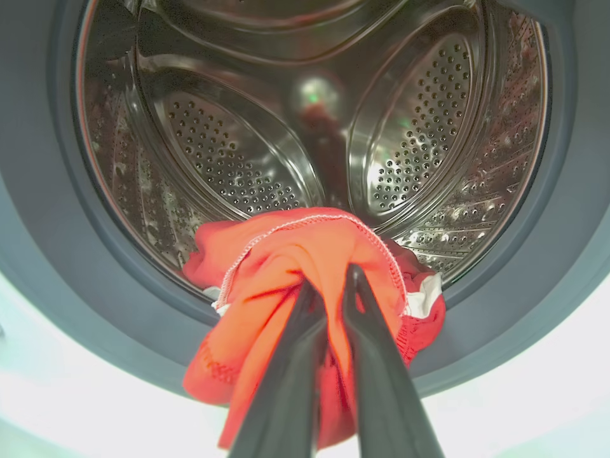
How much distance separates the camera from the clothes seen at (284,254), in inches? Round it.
4 in, roughly.

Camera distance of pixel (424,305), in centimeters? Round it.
Maybe 23 cm.

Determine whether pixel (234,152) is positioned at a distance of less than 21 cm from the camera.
no

